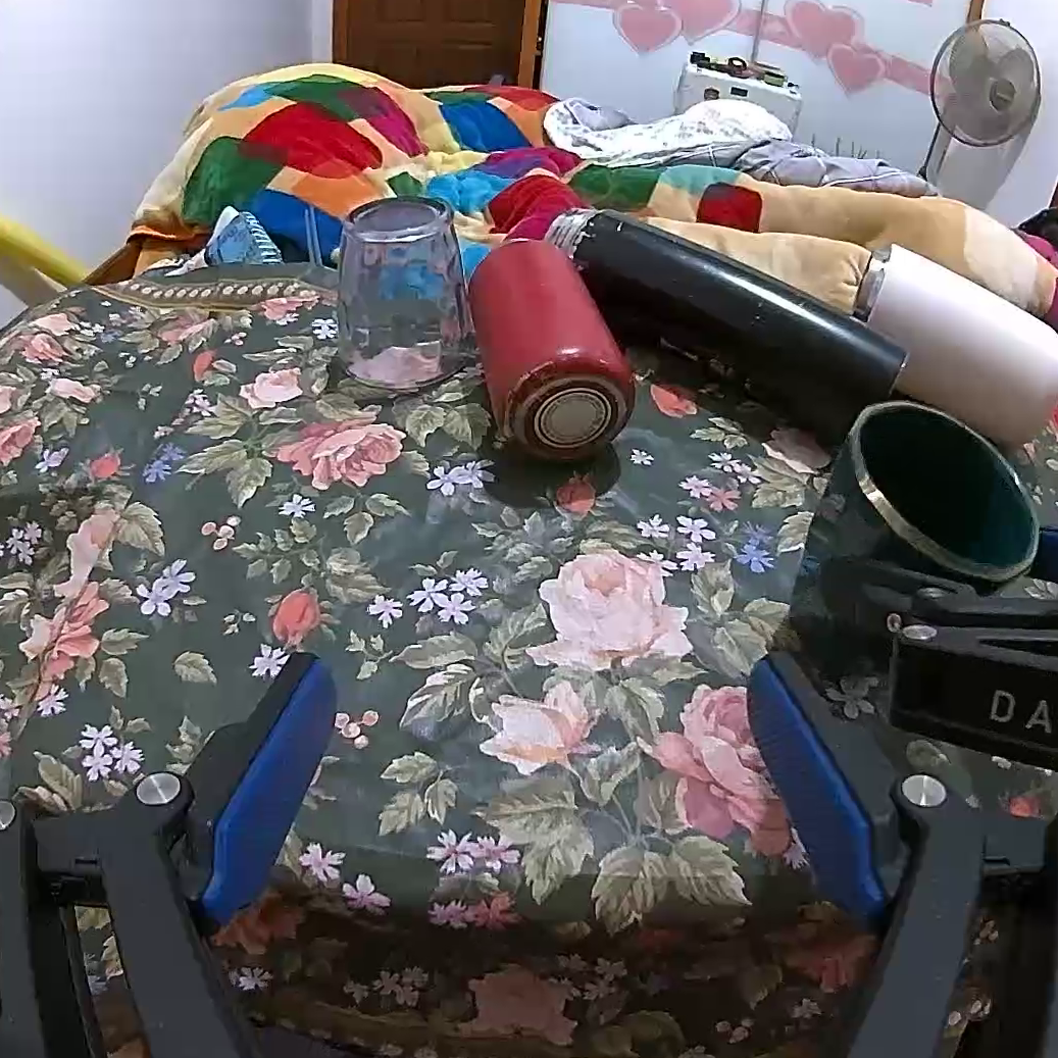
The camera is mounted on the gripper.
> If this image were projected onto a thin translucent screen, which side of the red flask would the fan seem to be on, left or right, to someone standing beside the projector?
right
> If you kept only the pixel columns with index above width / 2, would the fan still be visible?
yes
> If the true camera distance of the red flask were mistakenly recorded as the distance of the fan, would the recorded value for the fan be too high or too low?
too low
